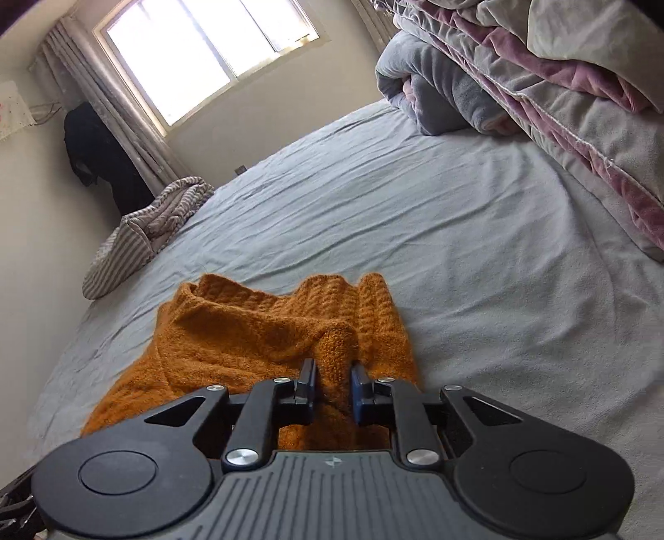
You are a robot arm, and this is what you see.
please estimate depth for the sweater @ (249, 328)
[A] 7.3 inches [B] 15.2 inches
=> A
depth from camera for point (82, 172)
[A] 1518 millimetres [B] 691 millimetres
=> A
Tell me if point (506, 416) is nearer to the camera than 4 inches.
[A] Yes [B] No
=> A
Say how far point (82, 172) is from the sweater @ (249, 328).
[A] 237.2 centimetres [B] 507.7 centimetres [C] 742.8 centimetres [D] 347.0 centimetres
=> A
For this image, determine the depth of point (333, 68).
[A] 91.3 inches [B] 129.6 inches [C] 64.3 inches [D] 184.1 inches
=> C
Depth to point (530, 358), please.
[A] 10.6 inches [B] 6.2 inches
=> B
